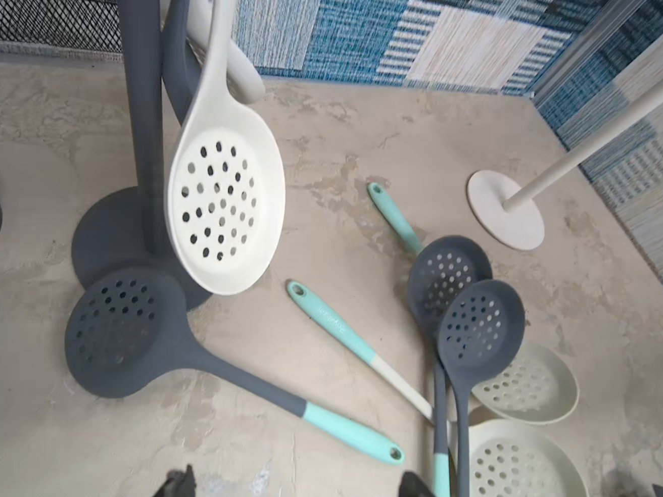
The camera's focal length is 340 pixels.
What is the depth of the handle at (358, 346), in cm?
32.6
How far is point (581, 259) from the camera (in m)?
0.542
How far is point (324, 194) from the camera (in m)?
0.429
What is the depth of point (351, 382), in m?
0.334
